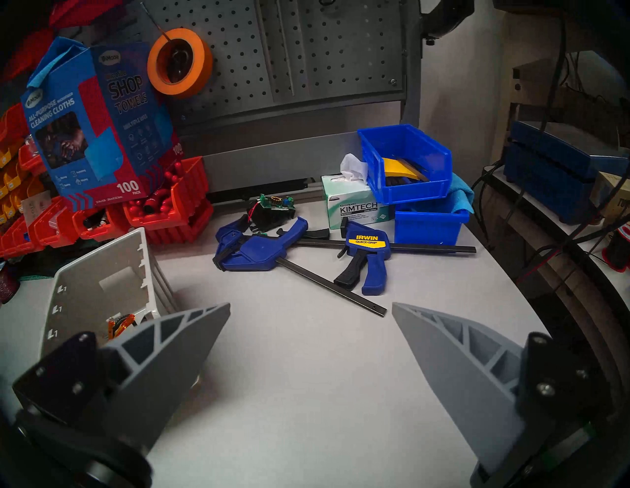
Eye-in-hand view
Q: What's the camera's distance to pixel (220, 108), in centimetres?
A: 45.2 centimetres.
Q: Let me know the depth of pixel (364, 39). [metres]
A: 0.377 metres.
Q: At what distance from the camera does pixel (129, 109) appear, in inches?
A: 12.4 inches.
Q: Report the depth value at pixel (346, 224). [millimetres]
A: 441 millimetres.
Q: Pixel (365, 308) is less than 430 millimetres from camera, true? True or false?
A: True.
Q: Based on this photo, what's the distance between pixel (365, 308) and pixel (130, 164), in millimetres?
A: 405 millimetres.
